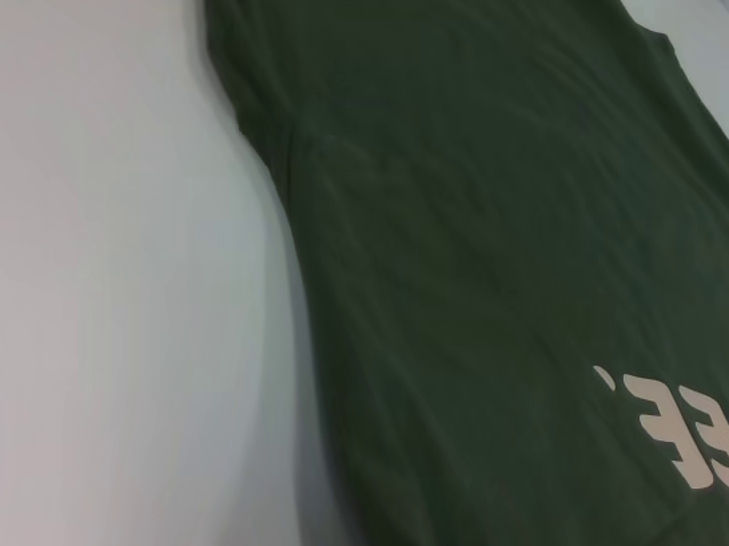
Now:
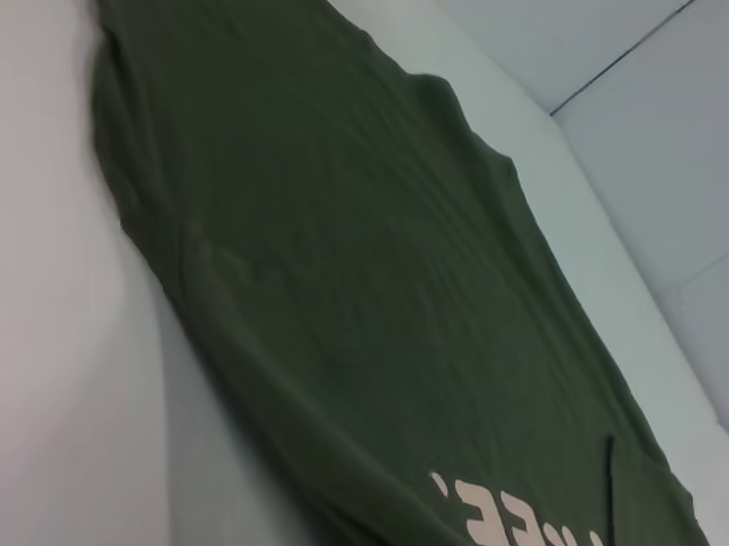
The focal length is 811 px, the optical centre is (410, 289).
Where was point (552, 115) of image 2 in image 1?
out of view
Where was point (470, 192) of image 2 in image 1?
[635, 96]
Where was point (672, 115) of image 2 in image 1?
out of view
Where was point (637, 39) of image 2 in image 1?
out of view
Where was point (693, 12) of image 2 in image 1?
out of view
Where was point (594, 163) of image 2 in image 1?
out of view
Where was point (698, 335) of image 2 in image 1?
out of view
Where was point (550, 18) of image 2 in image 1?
out of view
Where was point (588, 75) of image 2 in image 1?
out of view
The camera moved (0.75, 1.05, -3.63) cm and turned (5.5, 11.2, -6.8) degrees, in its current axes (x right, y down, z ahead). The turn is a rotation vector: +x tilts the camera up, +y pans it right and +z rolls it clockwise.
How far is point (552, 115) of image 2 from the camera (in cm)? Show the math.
Same point in image 1: out of view, so can't triangulate
Estimated depth: about 132.7 cm
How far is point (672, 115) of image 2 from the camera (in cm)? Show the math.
Same point in image 1: out of view, so can't triangulate
Estimated depth: about 119.7 cm
